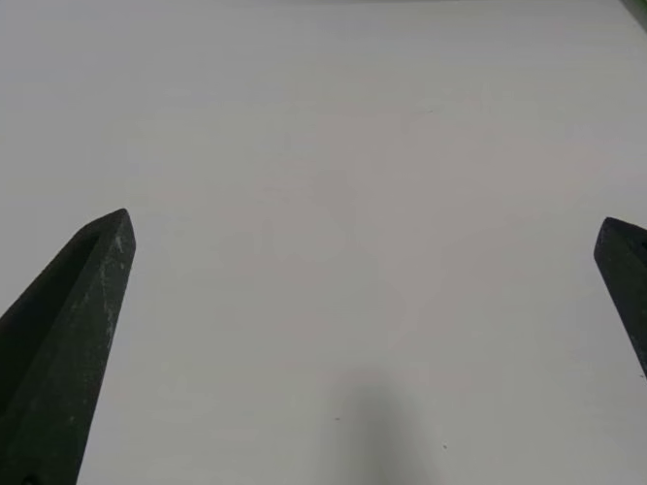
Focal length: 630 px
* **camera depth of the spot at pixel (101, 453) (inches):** 7.5
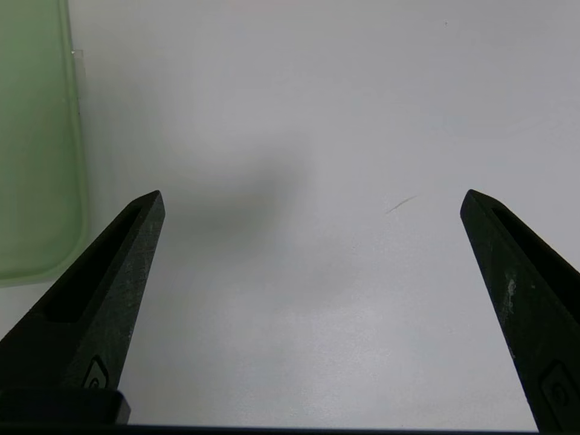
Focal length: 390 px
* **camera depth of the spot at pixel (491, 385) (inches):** 10.5
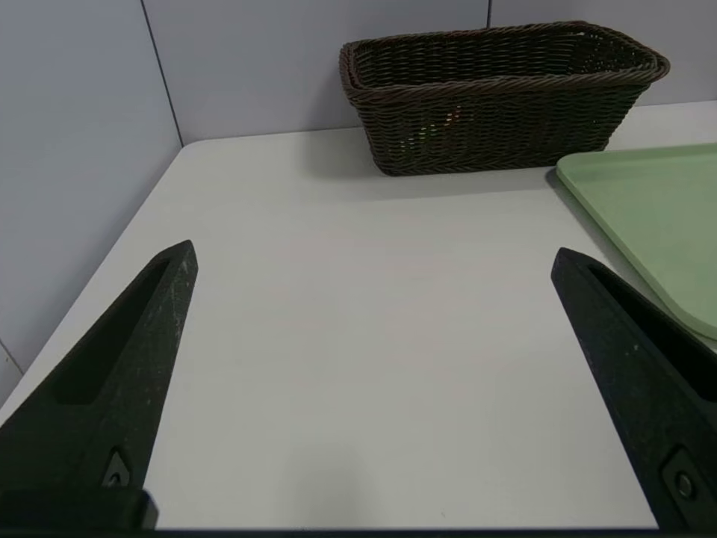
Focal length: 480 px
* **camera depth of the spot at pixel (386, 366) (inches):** 11.8
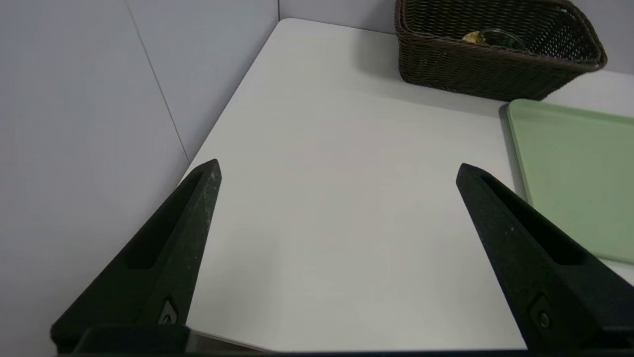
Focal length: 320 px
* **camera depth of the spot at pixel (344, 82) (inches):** 21.1
